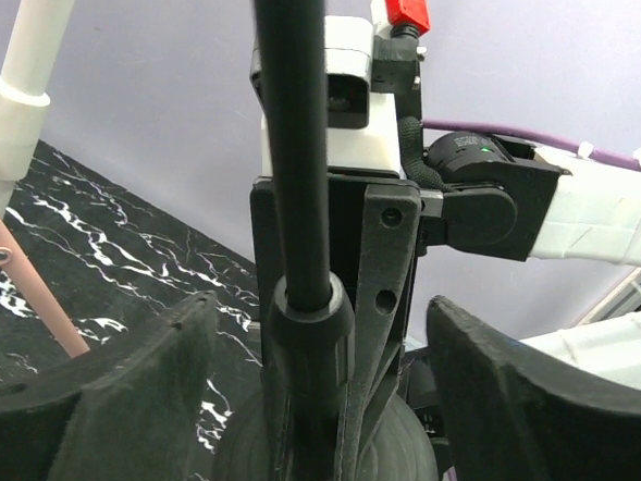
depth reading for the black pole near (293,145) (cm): 7.8
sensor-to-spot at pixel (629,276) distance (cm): 60.8
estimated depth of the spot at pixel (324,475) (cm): 16.4
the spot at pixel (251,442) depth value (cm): 21.4
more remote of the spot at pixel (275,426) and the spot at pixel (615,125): spot at pixel (615,125)
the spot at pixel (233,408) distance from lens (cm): 41.9
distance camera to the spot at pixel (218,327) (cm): 49.5
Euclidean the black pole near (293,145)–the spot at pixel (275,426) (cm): 13.0
